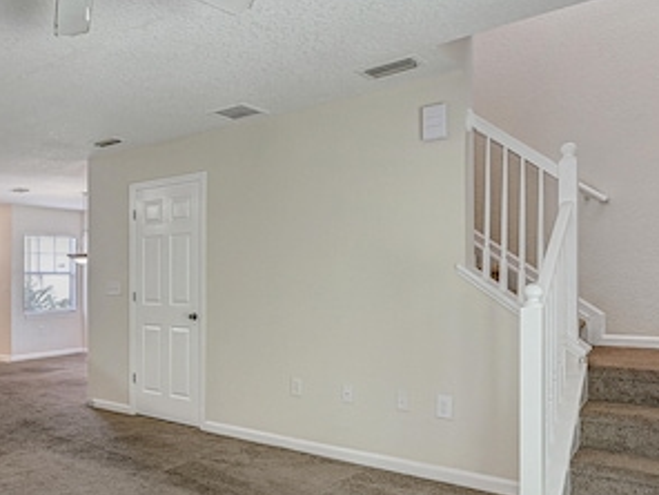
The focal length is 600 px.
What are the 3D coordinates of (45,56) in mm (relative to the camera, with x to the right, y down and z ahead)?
(-1504, -1002, 3034)

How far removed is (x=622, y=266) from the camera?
4.33 metres

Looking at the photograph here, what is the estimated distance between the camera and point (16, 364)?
7806 millimetres

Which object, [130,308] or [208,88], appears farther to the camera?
[130,308]

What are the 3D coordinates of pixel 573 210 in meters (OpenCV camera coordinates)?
(1.21, -0.17, 3.41)

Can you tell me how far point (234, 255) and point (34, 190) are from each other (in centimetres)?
397

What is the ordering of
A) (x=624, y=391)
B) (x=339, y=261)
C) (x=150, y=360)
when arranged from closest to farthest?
(x=624, y=391), (x=339, y=261), (x=150, y=360)

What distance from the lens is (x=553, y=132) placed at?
4.59 metres

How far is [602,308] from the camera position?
4.36 meters

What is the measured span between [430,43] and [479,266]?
1608mm

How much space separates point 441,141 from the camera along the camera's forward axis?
12.5 ft

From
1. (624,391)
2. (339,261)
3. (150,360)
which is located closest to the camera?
(624,391)

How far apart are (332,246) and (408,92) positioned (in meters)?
1.07

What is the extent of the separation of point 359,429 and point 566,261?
64.2 inches

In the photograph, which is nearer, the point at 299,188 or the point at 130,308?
the point at 299,188

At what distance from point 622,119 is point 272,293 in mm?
2543

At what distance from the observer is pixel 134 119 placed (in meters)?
4.30

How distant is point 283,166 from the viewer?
441 cm

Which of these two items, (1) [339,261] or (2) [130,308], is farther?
(2) [130,308]

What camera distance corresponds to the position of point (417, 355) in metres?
3.83

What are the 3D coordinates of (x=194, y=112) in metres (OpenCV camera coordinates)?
(-0.98, -0.95, 4.24)

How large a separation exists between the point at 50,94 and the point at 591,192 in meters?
3.57

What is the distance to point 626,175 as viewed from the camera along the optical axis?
4340 millimetres
